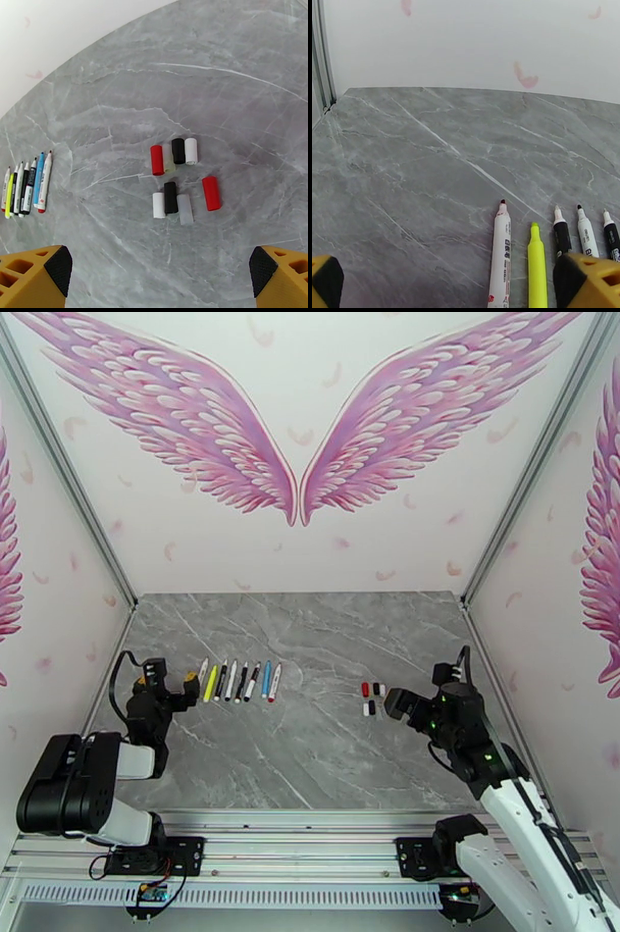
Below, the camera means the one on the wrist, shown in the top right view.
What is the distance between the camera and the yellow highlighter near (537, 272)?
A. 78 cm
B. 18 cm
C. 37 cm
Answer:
B
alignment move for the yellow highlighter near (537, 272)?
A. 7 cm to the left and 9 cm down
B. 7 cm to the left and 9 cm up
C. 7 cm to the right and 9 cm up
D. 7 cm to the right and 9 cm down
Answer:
D
